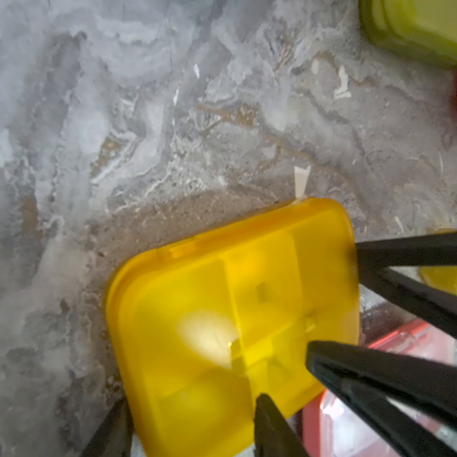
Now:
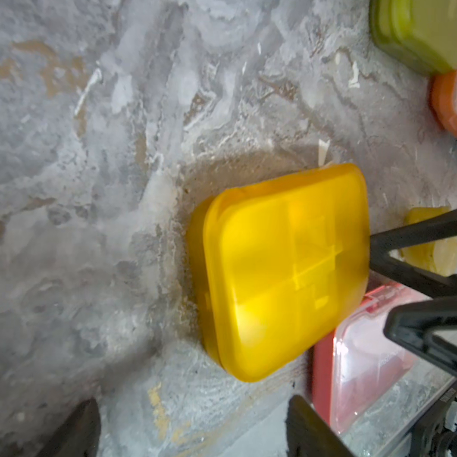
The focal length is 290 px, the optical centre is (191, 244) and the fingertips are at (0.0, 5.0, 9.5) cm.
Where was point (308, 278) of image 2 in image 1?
[266, 349]
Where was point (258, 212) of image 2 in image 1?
[180, 280]
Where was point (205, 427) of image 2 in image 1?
out of view
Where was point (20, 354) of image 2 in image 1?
out of view
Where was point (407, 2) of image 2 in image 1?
out of view
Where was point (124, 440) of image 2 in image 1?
out of view
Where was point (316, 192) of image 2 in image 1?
[273, 241]
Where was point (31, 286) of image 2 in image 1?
out of view
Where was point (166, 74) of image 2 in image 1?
[59, 121]
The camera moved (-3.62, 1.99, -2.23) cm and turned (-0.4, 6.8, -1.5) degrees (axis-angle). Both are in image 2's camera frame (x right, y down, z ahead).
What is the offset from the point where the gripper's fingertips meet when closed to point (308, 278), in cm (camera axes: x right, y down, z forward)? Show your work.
Match in image 1: (266, 349)
Lens distortion: small
Corrected for the turn = (266, 349) rotated by (0.4, -6.8, 1.5) degrees = (227, 346)
Shift in x = 227 - 308 = -81 px
Pixels from centre = 227 - 191 = 36 px
Depth = (focal length * move right - pixels from centre * move ahead) / shift = (290 * (-3.62) - 36 * (-2.23)) / (-81) = (-1049.8 - (-80.28)) / (-81) = -969.52 / (-81) = 12.0 cm
Right of the camera = (x - centre x) * depth / focal length = (308 - 191) * 12.0 / 290 = 4.8 cm
Down from the camera = (y - centre y) * depth / focal length = (278 - 244) * 12.0 / 290 = 1.4 cm
Offset = (right, down, depth) - fingertips = (4.8, 1.4, 12.0) - (0.0, 5.0, 9.5) = (4.8, -3.6, 2.5) cm
Between the fingers? no
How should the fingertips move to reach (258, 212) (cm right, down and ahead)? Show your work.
Match in image 1: (180, 280)
Lens distortion: small
Corrected for the turn = (180, 280) rotated by (0.4, -6.8, 1.5) degrees = (144, 278)
Shift in x = 144 - 258 = -114 px
Pixels from centre = 144 - 191 = -47 px
Depth = (focal length * move right - pixels from centre * move ahead) / shift = (290 * (-3.62) - (-47) * (-2.23)) / (-114) = (-1049.8 - 104.81) / (-114) = -1154.61 / (-114) = 10.1 cm
Right of the camera = (x - centre x) * depth / focal length = (258 - 191) * 10.1 / 290 = 2.3 cm
Down from the camera = (y - centre y) * depth / focal length = (212 - 244) * 10.1 / 290 = -1.1 cm
Offset = (right, down, depth) - fingertips = (2.3, -1.1, 10.1) - (0.0, 5.0, 9.5) = (2.3, -6.1, 0.6) cm
Between the fingers? no
